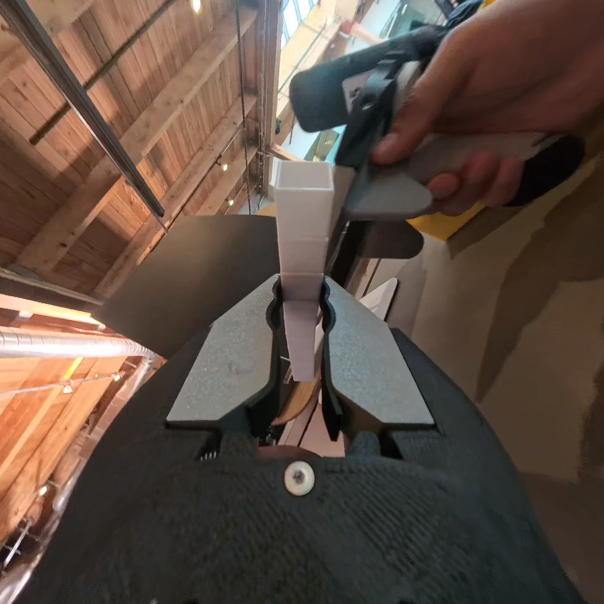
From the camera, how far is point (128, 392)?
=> 475.0 centimetres.
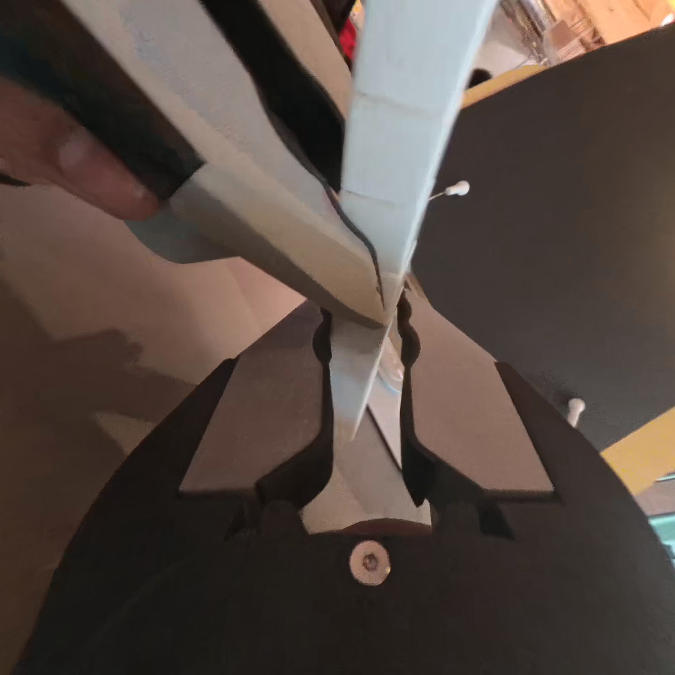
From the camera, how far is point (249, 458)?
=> 7.1 centimetres.
